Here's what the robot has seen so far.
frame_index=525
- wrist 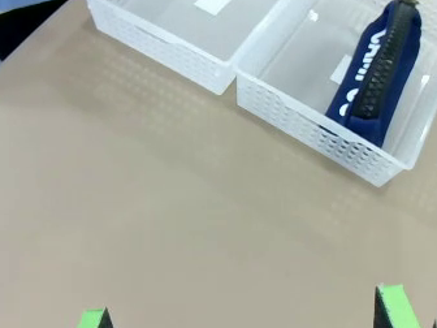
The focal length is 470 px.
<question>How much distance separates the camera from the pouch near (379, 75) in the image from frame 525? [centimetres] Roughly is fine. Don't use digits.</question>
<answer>forty-eight centimetres</answer>
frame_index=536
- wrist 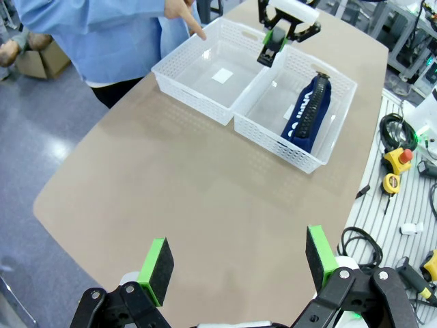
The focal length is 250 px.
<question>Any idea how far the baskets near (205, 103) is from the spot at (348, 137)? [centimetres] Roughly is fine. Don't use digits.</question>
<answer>thirty-six centimetres</answer>
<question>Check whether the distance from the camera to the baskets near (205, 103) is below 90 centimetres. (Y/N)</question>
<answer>Y</answer>
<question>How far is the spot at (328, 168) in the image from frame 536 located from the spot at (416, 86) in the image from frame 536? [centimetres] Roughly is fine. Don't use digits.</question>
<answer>two hundred eleven centimetres</answer>
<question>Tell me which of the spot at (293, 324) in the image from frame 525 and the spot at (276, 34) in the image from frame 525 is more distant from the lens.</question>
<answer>the spot at (276, 34) in the image from frame 525</answer>
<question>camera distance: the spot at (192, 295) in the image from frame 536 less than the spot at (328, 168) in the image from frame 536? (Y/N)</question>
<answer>Y</answer>
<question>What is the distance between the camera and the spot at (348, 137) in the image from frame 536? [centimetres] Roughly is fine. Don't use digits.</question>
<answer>fifty-seven centimetres</answer>
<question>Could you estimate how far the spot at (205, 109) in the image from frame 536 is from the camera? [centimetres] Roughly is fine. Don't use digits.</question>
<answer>fifty-four centimetres</answer>
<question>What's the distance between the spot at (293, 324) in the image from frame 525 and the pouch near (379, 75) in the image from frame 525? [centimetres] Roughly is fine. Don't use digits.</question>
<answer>twenty-seven centimetres</answer>
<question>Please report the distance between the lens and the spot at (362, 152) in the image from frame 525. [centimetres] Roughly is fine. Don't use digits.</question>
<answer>forty-eight centimetres</answer>
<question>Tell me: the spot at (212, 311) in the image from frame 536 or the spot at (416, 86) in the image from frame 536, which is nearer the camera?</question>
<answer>the spot at (212, 311) in the image from frame 536</answer>
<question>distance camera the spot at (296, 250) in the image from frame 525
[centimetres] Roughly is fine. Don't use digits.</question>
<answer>forty-eight centimetres</answer>
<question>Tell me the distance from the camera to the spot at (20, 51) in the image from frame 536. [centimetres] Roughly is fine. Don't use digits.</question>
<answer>one hundred fifty-four centimetres</answer>
